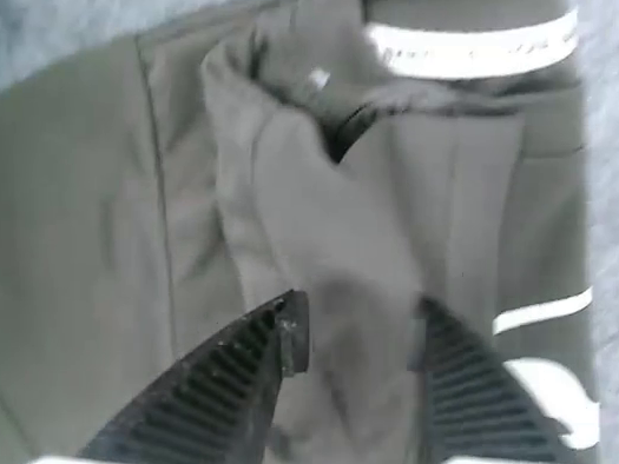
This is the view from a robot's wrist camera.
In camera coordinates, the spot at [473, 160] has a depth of 145 mm.
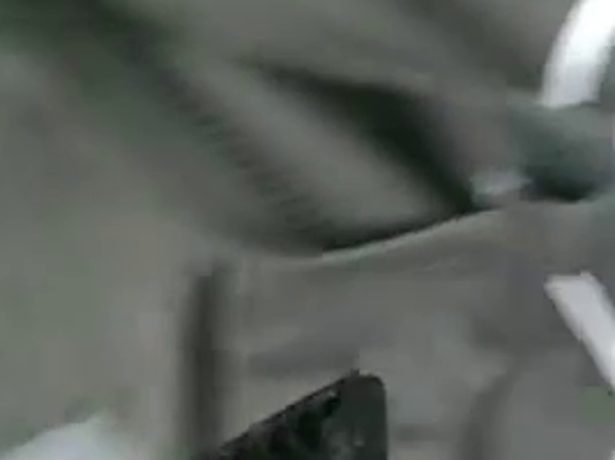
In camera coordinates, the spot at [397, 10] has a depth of 161 mm.
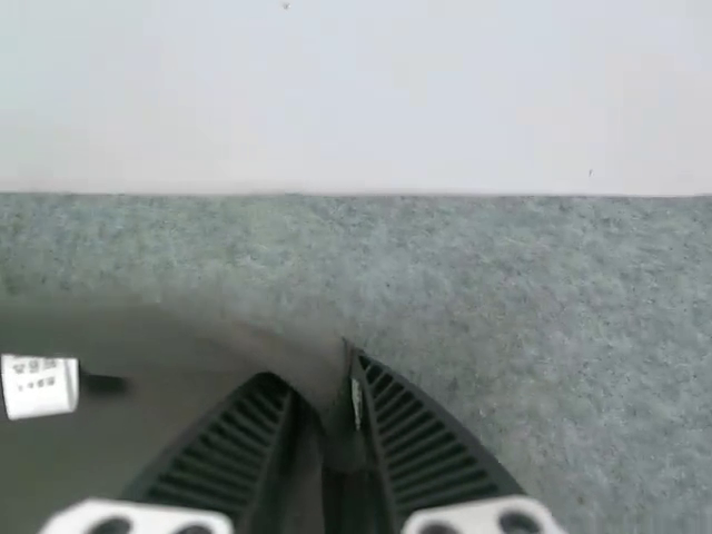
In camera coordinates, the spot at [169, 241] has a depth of 310 mm.
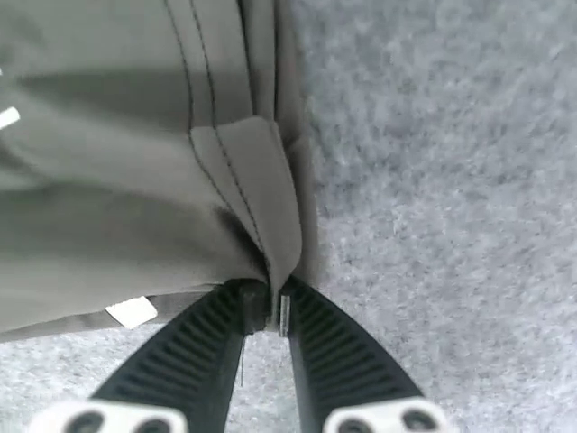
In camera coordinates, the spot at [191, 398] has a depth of 82 mm.
